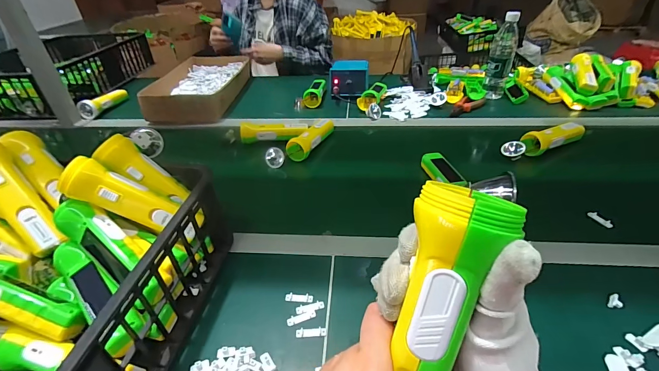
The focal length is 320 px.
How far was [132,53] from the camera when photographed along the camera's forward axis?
1287 mm

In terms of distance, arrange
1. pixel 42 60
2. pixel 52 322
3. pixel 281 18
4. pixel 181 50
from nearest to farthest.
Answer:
pixel 52 322 < pixel 42 60 < pixel 281 18 < pixel 181 50

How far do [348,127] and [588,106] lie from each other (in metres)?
0.630

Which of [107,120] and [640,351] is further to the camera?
[107,120]

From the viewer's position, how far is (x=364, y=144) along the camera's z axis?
833mm

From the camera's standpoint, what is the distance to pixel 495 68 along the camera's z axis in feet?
2.982

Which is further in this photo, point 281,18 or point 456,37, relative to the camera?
point 456,37

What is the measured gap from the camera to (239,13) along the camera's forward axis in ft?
4.394

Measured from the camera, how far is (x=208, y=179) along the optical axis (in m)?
0.441

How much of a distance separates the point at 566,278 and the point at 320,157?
0.516m

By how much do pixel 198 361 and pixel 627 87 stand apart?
1.160 m

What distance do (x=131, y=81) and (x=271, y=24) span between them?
0.577m

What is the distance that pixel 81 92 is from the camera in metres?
1.040

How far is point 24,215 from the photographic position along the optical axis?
16.05 inches

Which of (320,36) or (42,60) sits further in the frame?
(320,36)

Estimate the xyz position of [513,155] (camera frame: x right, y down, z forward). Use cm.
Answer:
(39.0, -6.4, 68.5)

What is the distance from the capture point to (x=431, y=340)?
6.31 inches

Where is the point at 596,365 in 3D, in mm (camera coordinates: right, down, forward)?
(291, 196, 353)

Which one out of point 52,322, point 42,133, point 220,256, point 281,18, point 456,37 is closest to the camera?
point 52,322

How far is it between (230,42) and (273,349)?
114.2cm

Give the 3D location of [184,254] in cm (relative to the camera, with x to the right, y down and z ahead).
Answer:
(-18.5, 8.8, 41.2)

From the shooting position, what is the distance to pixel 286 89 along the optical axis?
114.1 centimetres

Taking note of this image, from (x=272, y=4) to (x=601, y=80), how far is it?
3.544 feet
